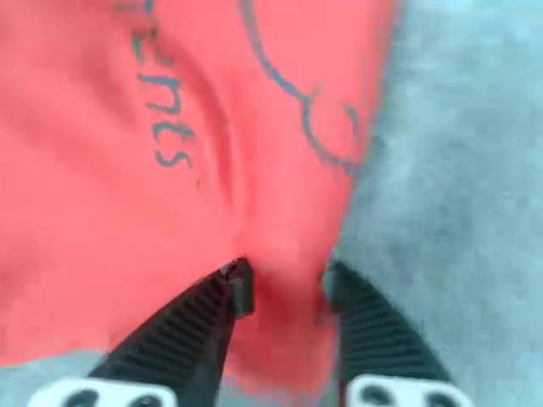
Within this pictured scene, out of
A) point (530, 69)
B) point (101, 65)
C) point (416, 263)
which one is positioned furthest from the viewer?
point (416, 263)

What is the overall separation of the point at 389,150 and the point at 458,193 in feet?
0.124

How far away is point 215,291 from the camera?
4.40 inches

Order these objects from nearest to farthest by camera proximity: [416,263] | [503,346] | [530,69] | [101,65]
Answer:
[101,65] → [530,69] → [416,263] → [503,346]

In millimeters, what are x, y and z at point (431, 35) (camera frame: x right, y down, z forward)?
(54, -61, 138)

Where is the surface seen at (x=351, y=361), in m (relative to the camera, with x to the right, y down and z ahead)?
(0.016, 0.035, 0.085)

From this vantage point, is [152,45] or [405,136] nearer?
[152,45]

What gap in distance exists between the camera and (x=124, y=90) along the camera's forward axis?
13.0 centimetres

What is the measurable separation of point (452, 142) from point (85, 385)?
0.146 m

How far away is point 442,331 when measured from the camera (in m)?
0.188

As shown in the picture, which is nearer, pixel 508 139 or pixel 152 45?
pixel 152 45

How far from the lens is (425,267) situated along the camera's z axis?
173 millimetres

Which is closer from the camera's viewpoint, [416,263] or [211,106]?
[211,106]

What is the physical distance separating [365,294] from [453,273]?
0.086 meters

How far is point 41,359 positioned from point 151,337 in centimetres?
10.0

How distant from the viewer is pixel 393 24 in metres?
0.134

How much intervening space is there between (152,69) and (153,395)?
0.330 feet

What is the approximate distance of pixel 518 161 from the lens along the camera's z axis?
0.528 feet

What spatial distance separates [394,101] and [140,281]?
0.392ft

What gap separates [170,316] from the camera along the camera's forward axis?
3.86 inches

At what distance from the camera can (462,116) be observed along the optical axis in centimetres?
15.1

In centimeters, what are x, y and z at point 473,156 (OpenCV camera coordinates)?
(7.9, -1.9, 15.7)

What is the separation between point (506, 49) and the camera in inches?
5.65
